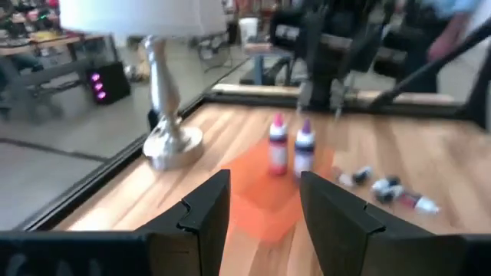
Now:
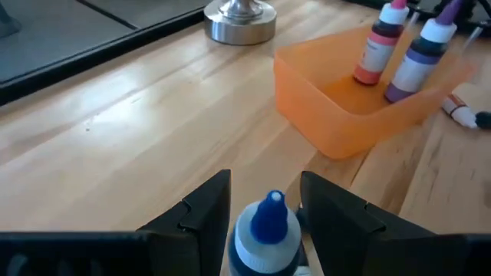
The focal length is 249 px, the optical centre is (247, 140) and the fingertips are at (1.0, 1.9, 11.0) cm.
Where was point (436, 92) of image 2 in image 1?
[323, 169]
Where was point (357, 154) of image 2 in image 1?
[287, 233]
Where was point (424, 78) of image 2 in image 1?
[311, 164]
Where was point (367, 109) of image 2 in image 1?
[284, 198]
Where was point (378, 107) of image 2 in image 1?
[292, 190]
